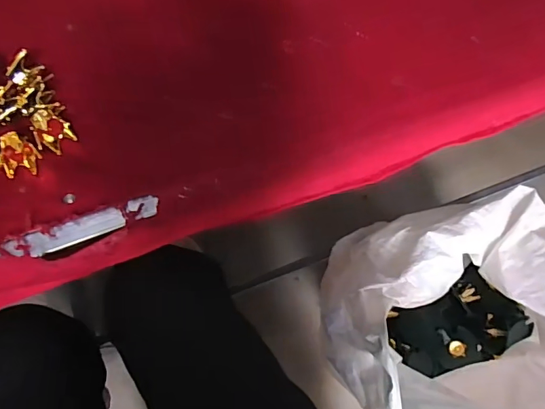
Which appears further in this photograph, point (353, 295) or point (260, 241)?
point (260, 241)

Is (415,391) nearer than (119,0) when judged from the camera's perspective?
No

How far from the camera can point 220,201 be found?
374 millimetres

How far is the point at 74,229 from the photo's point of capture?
0.326m

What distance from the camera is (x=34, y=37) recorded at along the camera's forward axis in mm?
372

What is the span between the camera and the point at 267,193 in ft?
1.349

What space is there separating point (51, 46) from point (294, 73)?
204 millimetres

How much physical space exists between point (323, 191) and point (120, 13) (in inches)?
9.55

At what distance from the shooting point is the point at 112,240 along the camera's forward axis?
1.074ft

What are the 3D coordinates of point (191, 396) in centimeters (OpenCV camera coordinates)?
(-7.8, 18.2, 42.8)

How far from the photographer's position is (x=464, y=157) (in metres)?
1.092

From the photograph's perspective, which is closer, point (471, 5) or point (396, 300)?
point (471, 5)

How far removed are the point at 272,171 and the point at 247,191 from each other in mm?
28

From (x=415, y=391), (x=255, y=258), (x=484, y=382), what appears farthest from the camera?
(x=255, y=258)

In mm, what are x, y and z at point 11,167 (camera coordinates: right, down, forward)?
(-196, -28, 332)

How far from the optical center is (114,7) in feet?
1.265

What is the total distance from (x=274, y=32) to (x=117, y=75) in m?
0.139

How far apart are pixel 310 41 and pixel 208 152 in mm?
138

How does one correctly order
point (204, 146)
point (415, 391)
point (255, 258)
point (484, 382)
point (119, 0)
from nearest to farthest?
point (204, 146), point (119, 0), point (415, 391), point (484, 382), point (255, 258)

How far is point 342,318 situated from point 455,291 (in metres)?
0.311

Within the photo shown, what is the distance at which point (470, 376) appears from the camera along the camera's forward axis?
2.365 feet

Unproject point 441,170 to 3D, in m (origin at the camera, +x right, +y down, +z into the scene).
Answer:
(0.408, -0.083, 1.128)

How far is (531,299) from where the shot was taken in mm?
658
